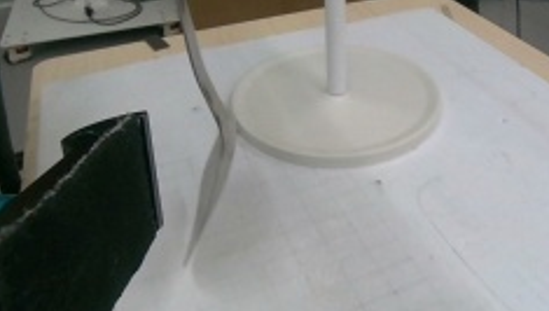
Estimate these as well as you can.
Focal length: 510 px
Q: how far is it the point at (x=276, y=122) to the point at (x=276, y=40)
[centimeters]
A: Just about 19.9 centimetres.
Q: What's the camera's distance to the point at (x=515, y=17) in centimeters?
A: Estimated at 220.3 centimetres.
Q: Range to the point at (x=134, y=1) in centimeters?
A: Somewhere near 231.3 centimetres.
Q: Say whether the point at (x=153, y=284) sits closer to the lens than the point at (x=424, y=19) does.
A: yes
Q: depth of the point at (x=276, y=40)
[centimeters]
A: 64.1 centimetres, roughly.
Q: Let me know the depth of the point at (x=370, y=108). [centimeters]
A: 48.2 centimetres from the camera.
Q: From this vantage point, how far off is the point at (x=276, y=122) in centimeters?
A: That's 47.8 centimetres.
